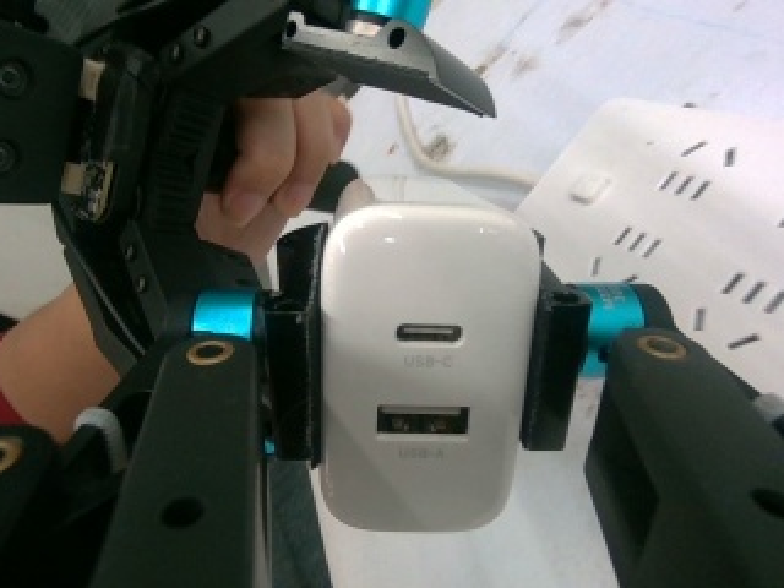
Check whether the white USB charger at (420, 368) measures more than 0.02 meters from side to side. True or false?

true

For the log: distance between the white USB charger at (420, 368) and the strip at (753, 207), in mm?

142 millimeters

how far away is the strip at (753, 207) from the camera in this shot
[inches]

6.5 inches

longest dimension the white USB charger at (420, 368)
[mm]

59 millimeters

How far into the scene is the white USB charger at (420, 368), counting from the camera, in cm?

8.9 centimeters

